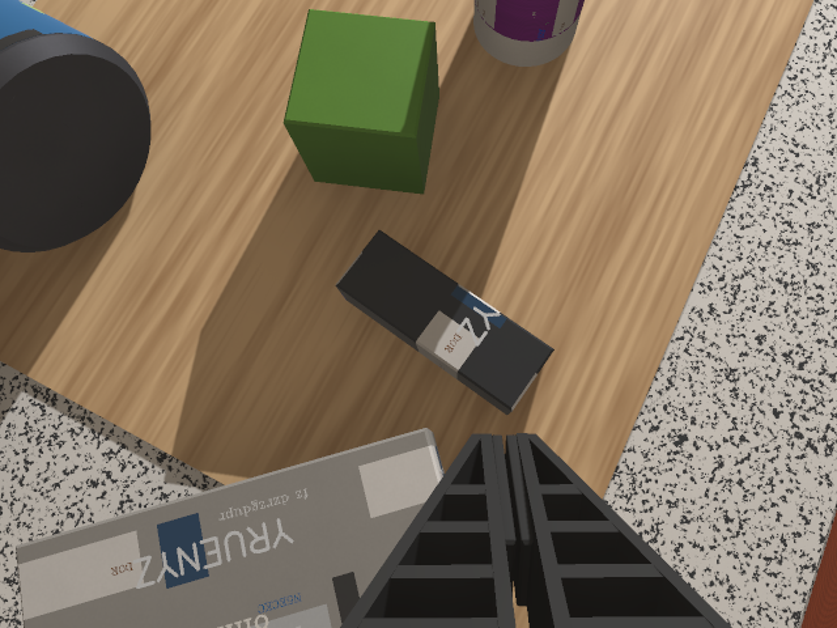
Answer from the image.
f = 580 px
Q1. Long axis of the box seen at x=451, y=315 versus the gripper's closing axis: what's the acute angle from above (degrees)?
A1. Roughly 36 deg

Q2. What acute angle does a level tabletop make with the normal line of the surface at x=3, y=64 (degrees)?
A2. Roughly 44 deg

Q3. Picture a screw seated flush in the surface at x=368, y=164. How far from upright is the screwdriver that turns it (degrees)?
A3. Roughly 90 deg

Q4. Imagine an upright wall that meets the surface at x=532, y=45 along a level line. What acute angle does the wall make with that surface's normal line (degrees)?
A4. Roughly 89 deg

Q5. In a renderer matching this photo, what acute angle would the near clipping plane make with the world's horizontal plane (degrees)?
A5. Roughly 14 deg

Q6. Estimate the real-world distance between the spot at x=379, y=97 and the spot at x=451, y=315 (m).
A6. Roughly 0.07 m

